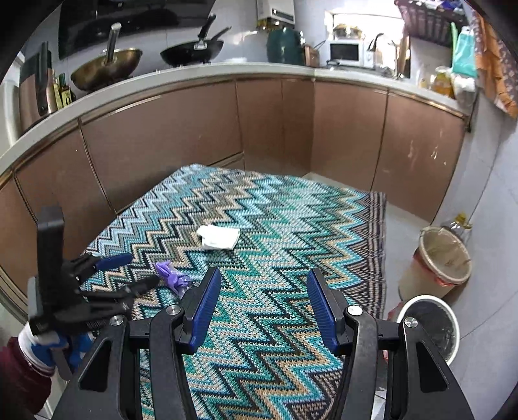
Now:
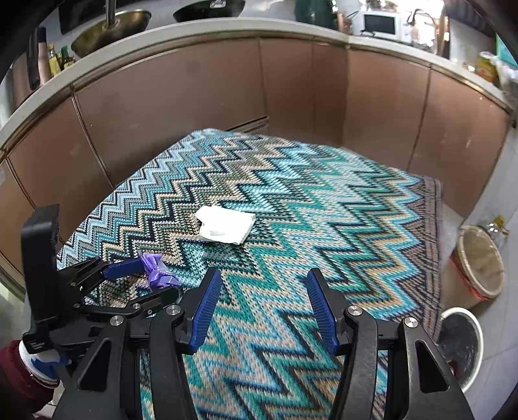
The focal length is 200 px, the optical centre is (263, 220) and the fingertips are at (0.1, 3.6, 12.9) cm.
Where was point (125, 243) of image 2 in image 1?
[139, 256]
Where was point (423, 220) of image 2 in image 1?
[367, 224]
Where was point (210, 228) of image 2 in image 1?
[209, 240]
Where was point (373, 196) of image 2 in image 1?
[326, 211]
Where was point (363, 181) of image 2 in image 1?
[319, 200]
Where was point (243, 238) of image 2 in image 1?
[233, 245]
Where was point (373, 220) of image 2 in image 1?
[325, 228]
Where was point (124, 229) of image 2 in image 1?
[137, 246]
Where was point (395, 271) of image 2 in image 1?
[342, 260]
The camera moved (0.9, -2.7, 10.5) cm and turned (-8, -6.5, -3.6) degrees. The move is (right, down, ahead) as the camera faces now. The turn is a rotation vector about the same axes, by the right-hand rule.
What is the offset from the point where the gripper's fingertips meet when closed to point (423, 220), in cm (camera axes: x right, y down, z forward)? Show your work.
Same point in image 1: (367, 224)
Lens distortion: too large to triangulate
Estimated depth ≈ 22.3 cm
Right of the camera ≈ 23.2 cm
Down from the camera ≈ 0.1 cm
From the fingertips = (right, down, depth) − fingertips = (23.2, 0.1, 22.3) − (0.1, 3.6, 12.9) = (23.1, -3.5, 9.4) cm
Between the fingers? no
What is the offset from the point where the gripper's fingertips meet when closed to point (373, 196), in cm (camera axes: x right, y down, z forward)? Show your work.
Same point in image 1: (326, 211)
Lens distortion: too large to triangulate
Estimated depth ≈ 27.0 cm
Right of the camera ≈ 16.7 cm
Down from the camera ≈ -3.7 cm
From the fingertips = (right, down, depth) − fingertips = (16.7, -3.7, 27.0) − (0.1, 3.6, 12.9) = (16.6, -7.3, 14.1) cm
Between the fingers? no
